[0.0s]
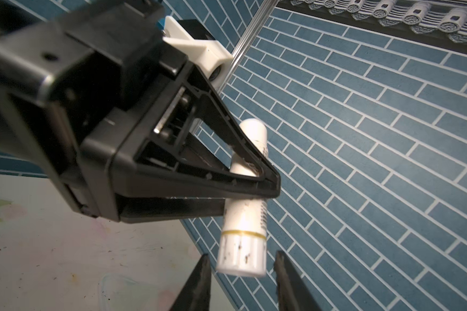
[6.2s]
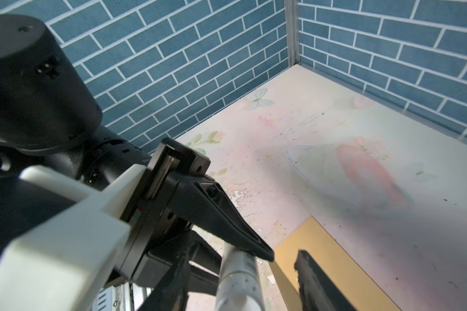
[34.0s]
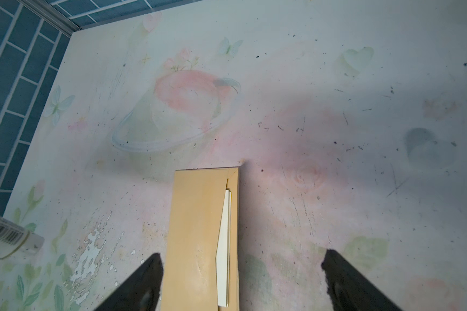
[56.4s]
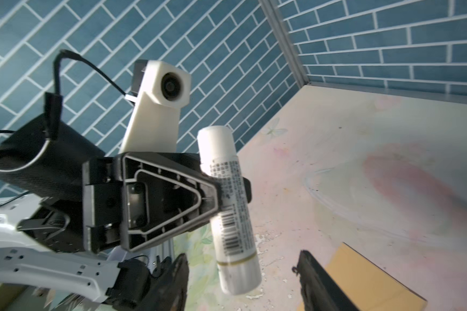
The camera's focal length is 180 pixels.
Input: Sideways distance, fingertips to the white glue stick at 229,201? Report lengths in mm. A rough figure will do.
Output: 5 left
